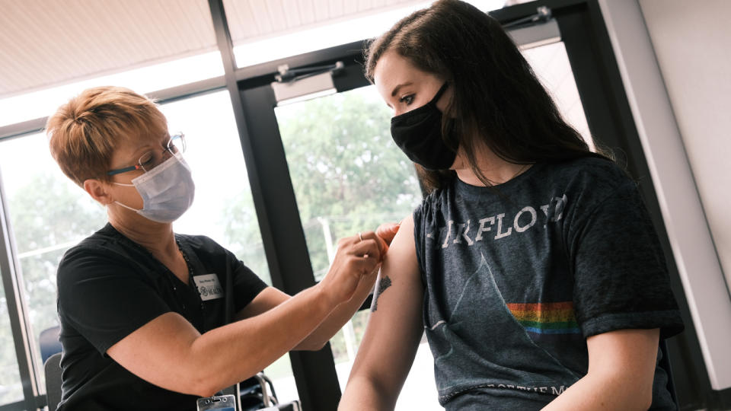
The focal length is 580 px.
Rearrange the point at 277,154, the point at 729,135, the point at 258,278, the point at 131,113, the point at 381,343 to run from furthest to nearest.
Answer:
the point at 277,154 > the point at 729,135 > the point at 258,278 > the point at 131,113 > the point at 381,343

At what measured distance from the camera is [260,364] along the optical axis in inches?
56.8

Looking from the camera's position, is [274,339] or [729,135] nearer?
[274,339]

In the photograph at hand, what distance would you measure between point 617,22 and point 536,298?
272cm

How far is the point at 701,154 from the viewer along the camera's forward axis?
3.04 meters

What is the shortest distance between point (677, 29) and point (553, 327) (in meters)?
2.54

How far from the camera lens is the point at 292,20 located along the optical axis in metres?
3.57

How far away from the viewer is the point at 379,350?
1312 mm

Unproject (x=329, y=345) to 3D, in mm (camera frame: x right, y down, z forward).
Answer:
(-194, 750, 3092)

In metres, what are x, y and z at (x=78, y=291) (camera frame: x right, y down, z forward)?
(-0.73, 0.22, 1.46)

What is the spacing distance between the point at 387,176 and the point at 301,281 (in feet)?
2.50

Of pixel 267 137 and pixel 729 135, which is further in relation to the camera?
pixel 267 137

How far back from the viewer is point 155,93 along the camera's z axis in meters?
3.35

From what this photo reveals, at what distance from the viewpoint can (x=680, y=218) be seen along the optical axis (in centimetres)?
314

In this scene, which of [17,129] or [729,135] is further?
[17,129]

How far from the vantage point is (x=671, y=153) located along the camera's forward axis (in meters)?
3.18

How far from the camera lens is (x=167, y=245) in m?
1.79

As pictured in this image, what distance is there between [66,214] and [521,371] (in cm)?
330

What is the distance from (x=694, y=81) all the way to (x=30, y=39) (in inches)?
146

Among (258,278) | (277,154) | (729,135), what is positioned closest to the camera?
(258,278)

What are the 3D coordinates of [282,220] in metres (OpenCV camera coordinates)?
(-0.46, 0.08, 3.17)

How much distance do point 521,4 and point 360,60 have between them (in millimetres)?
986

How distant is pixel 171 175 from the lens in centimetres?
176
